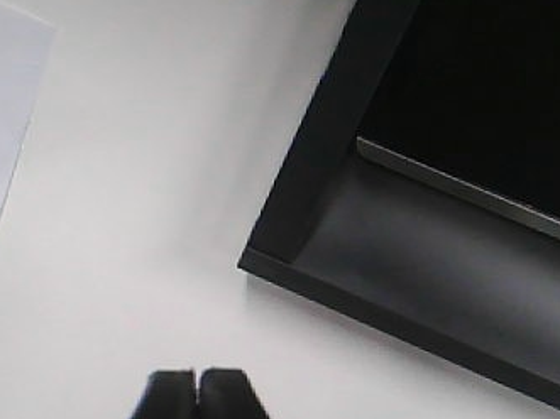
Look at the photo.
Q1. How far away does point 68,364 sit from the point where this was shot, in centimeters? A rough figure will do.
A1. 75

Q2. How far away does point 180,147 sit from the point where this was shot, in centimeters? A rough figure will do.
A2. 67

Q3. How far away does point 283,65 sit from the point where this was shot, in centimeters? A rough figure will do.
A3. 63

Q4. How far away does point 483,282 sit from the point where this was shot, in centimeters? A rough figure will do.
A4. 62

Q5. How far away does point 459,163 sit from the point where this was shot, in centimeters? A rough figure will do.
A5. 62

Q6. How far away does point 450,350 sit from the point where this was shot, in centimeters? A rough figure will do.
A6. 60

